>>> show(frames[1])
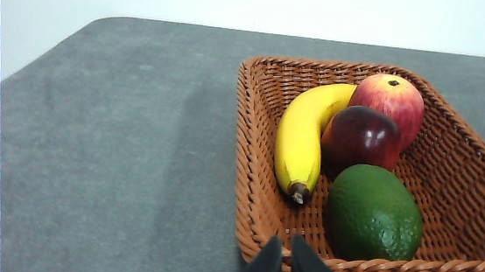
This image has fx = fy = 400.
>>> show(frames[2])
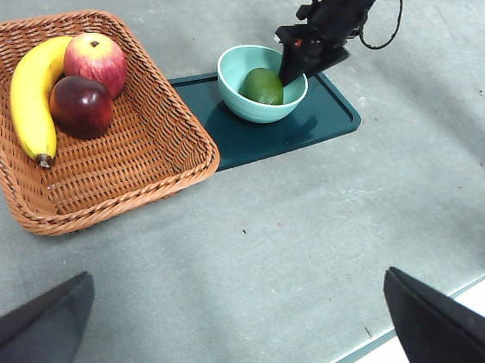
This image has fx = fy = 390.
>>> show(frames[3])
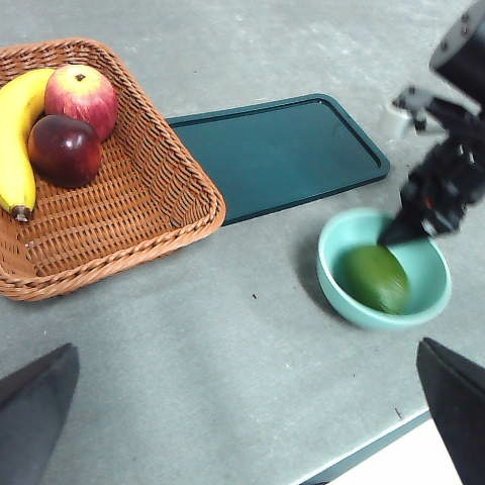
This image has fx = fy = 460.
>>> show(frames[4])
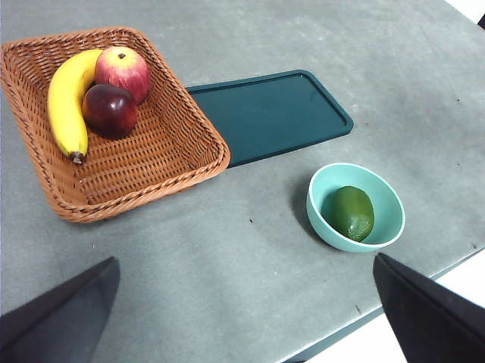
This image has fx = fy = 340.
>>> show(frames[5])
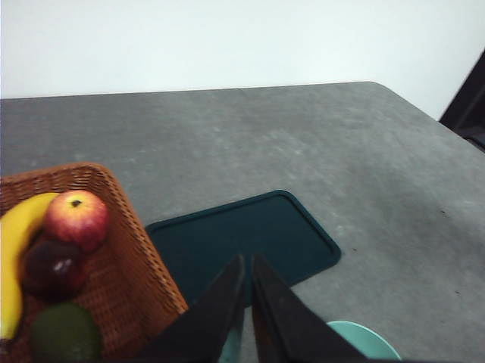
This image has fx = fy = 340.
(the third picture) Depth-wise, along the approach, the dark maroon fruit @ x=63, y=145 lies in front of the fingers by 30.3 centimetres.
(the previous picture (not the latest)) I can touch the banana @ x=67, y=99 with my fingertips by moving 21.6 centimetres left, 1.9 centimetres up and 31.5 centimetres forward.
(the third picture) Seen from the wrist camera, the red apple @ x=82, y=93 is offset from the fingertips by 15.8 centimetres left.
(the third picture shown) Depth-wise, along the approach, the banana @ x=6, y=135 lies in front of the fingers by 31.4 centimetres.
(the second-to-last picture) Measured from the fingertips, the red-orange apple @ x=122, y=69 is 38.4 centimetres away.
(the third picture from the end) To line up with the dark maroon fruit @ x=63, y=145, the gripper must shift left.
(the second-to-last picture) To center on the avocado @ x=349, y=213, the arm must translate right.
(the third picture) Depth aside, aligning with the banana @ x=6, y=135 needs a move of 21.8 centimetres left and 1.6 centimetres up.
